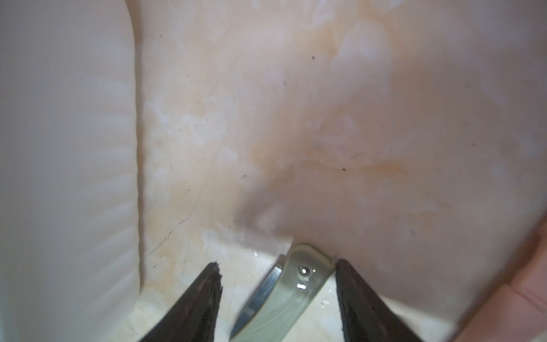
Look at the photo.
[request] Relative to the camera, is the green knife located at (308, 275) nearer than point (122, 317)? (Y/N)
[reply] Y
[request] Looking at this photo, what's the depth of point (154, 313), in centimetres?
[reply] 14.5 cm
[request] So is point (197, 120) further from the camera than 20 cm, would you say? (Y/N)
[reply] N
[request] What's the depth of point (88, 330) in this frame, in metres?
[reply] 0.101 m
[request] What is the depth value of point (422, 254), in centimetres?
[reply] 8.6 cm
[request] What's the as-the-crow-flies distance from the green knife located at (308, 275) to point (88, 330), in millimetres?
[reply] 119 mm
